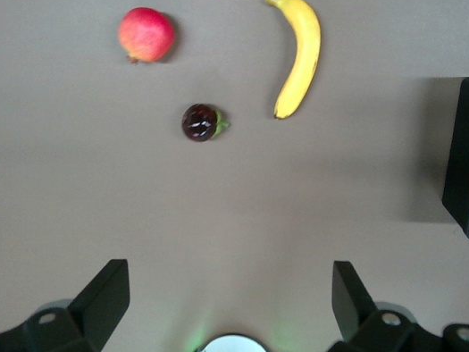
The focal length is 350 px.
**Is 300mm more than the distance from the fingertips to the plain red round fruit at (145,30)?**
no

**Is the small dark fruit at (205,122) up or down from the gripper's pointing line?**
up

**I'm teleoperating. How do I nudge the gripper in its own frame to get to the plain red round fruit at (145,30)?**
left 145mm, then up 202mm, then forward 352mm

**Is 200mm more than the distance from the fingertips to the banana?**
no

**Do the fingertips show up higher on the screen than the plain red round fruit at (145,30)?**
no

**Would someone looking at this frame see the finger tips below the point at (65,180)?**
yes

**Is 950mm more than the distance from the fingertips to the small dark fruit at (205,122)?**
yes

